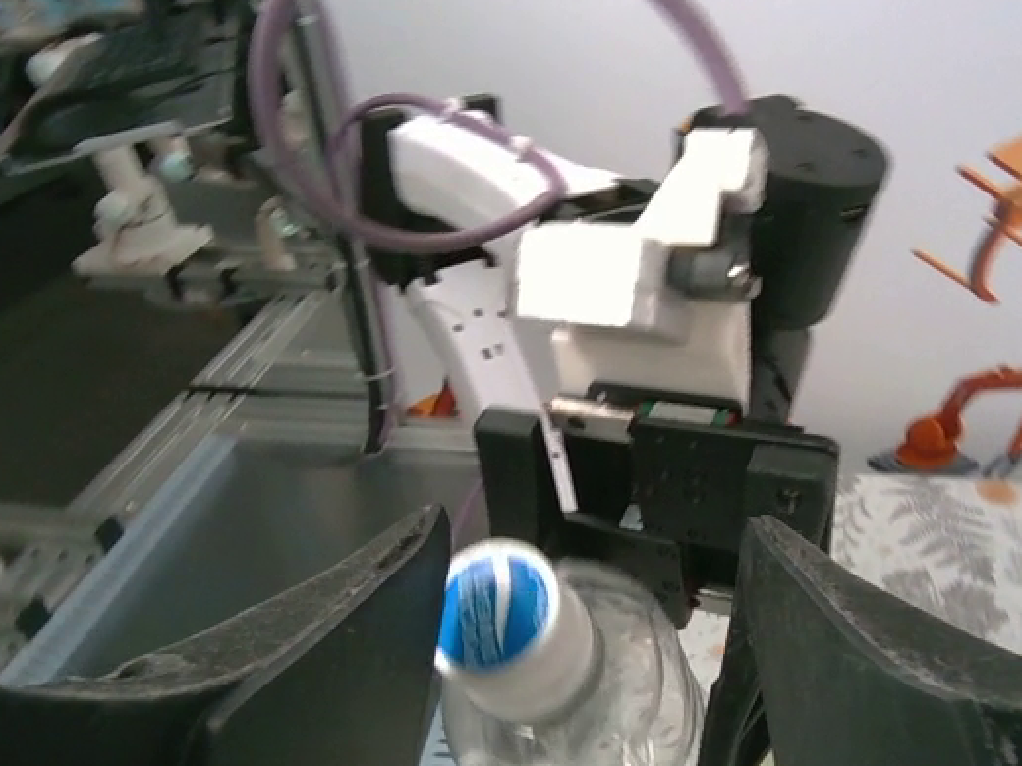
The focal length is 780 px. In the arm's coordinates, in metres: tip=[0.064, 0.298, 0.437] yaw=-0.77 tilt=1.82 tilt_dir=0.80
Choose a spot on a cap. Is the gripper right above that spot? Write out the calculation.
Cap: at (517, 631)
Going straight down, the gripper lands at: (594, 634)
Gap right in the image: about -0.014 m
Gap up in the image: about -0.013 m
Image right, in the arm's axes = (cos(yaw), sin(yaw)) = (cos(-0.77), sin(-0.77)) = (0.718, -0.696)
Image up, in the arm's axes = (-sin(yaw), cos(yaw)) = (0.696, 0.718)
Move = gap right * image right + gap up * image up = -0.014 * (0.718, -0.696) + (-0.013) * (0.696, 0.718) = (-0.019, 0.000) m
Goal = tip + move = (0.064, 0.298) + (-0.019, 0.000) = (0.045, 0.298) m
Length of the move = sqrt((-0.019)^2 + 0.000^2) = 0.019 m
Lined up (within 0.02 m)? 0.019 < 0.02, so yes
